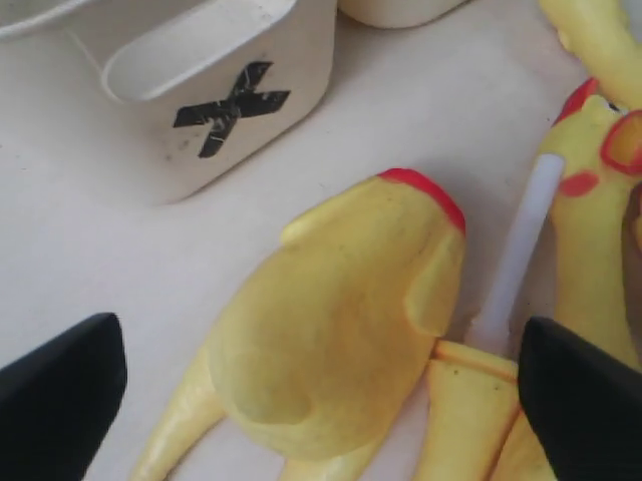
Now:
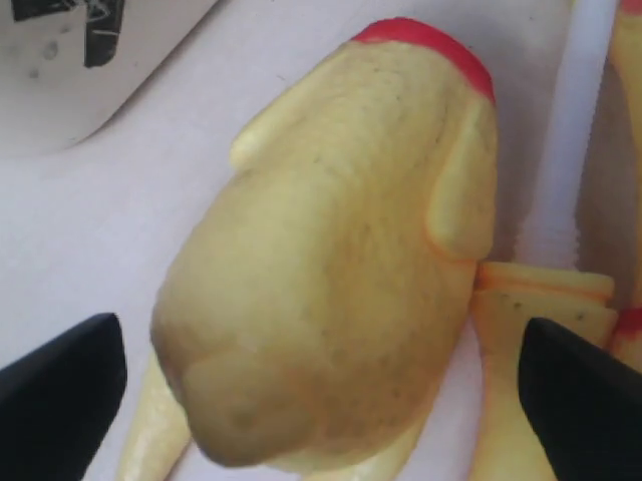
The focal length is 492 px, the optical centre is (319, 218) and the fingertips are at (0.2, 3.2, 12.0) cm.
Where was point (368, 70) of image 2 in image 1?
[384, 198]
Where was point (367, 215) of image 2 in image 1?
[365, 288]
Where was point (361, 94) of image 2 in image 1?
[377, 212]
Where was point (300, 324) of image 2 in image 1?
[310, 344]
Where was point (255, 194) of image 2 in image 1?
[297, 261]
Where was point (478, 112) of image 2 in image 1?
[452, 239]
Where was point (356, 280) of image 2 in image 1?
[350, 327]
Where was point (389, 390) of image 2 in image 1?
[360, 406]
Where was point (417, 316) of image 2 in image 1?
[387, 362]
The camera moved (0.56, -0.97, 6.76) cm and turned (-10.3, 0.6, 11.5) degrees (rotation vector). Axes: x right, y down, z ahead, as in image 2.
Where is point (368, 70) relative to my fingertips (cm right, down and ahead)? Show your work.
Same point in image 1: (384, 198)
Lens distortion: small
Corrected for the turn = (384, 198) rotated by (10.3, -0.6, -11.5) degrees = (366, 96)
Parallax in y = 96 − 70 = 26 px
Pixels from centre = 96 − 218 = -122 px
Depth = (focal length × move down − pixels from centre × move ahead) / parallax = (492 × (-0.97) − (-122) × 6.76) / 26 = (-477.24 − (-824.72)) / 26 = 347.48 / 26 = 13.4 cm
Right of the camera = (x − centre x) × depth / focal length = (368 − 319) × 13.4 / 492 = 1.3 cm
Down from the camera = (y − centre y) × depth / focal length = (70 − 218) × 13.4 / 492 = -4.0 cm
From the fingertips = (right, down, depth) − fingertips = (1.3, -4.0, 13.4) − (0.2, 3.2, 12.0) = (1.1, -7.2, 1.4) cm
Between the fingers? no
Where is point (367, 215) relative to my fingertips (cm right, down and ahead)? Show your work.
Same point in image 1: (365, 288)
Lens distortion: small
Corrected for the turn = (365, 288) rotated by (10.3, -0.6, -11.5) degrees = (364, 190)
Parallax in y = 190 − 215 = -25 px
Pixels from centre = 190 − 218 = -28 px
Depth = (focal length × move down − pixels from centre × move ahead) / parallax = (492 × (-0.97) − (-28) × 6.76) / (-25) = (-477.24 − (-189.28)) / (-25) = -287.96 / (-25) = 11.5 cm
Right of the camera = (x − centre x) × depth / focal length = (367 − 319) × 11.5 / 492 = 1.1 cm
Down from the camera = (y − centre y) × depth / focal length = (215 − 218) × 11.5 / 492 = -0.1 cm
From the fingertips = (right, down, depth) − fingertips = (1.1, -0.1, 11.5) − (0.2, 3.2, 12.0) = (0.9, -3.3, -0.5) cm
Between the fingers? no
